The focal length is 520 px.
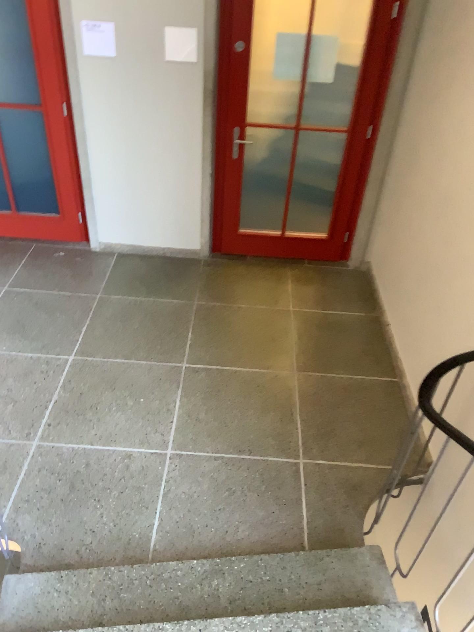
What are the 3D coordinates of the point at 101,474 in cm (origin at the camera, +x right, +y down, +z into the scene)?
(-70, 86, 271)

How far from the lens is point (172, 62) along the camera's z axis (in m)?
3.50

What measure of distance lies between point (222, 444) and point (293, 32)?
2677mm

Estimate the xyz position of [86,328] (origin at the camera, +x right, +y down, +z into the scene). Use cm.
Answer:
(-103, 13, 360)

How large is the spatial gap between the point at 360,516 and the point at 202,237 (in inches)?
99.9

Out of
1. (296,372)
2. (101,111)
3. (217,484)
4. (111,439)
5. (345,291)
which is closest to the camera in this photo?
(217,484)

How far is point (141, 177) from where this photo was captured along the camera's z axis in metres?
4.04

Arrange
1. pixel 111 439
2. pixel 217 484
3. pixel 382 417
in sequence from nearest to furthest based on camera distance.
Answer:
pixel 217 484, pixel 111 439, pixel 382 417

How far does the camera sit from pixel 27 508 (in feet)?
8.37

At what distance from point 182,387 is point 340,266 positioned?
1.91 metres

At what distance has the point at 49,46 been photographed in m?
3.55

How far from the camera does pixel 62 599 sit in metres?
2.07

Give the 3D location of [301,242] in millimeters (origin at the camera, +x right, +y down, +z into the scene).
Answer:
(552, -570, 4418)

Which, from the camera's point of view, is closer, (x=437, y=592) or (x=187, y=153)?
(x=437, y=592)

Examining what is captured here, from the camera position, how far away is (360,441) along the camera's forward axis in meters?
2.96

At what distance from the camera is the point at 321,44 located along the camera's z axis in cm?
348

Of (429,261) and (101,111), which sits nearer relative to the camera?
(429,261)

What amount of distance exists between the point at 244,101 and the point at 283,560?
2.94 metres

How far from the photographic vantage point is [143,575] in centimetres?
216

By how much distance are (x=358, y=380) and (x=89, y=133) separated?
103 inches

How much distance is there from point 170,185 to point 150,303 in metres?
0.96

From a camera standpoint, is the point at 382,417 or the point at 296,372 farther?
the point at 296,372

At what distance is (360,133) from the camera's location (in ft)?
12.4
